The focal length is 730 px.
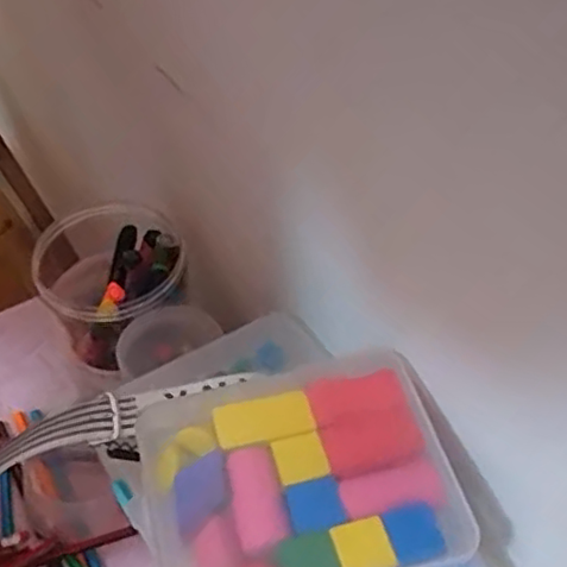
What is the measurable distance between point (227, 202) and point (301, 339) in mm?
103

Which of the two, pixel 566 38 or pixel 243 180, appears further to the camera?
pixel 243 180

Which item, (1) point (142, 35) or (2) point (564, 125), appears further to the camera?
(1) point (142, 35)

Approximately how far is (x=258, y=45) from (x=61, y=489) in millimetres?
337

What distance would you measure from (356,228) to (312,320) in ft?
0.236

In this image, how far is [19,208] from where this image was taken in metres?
1.393

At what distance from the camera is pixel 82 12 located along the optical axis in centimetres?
54.4

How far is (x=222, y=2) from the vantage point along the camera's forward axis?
376 mm

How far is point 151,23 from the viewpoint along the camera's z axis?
445 millimetres

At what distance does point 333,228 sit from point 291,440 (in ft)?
0.363

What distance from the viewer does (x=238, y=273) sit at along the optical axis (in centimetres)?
48.2

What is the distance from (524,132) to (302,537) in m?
0.161

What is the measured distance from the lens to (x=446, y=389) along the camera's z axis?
31.6cm

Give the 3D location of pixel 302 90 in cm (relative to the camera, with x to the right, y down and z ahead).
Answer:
(0.9, -8.8, 34.3)

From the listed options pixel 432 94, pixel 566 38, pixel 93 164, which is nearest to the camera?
pixel 566 38

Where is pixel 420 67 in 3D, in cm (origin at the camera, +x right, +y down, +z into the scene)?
(4.7, -7.5, 25.9)

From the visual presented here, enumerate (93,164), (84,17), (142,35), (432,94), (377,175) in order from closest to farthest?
(432,94) < (377,175) < (142,35) < (84,17) < (93,164)

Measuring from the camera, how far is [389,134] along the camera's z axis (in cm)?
29.7

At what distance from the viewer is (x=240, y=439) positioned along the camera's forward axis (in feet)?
0.978

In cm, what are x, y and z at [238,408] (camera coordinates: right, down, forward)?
(-1.9, 5.3, 30.6)

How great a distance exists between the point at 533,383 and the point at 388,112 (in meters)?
0.120

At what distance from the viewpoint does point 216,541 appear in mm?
274

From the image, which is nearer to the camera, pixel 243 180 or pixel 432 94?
pixel 432 94
